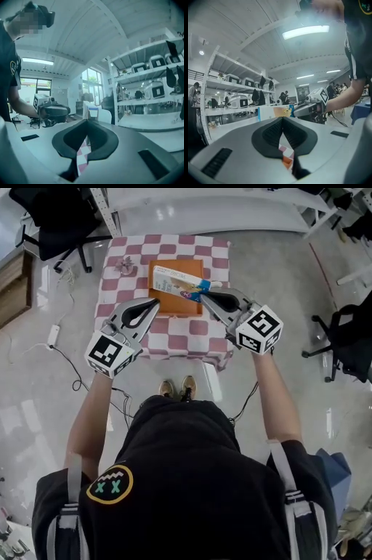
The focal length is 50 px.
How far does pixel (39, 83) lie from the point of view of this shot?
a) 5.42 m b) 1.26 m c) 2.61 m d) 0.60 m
c)
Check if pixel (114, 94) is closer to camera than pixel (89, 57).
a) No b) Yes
b)
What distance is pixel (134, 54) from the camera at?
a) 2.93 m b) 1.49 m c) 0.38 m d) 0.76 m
d)
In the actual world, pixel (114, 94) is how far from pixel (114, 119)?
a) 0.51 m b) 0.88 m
b)
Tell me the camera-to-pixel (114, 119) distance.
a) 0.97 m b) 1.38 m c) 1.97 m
b)
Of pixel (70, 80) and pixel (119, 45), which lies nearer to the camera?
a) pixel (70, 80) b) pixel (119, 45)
b)
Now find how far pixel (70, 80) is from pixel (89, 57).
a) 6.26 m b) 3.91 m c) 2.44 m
c)
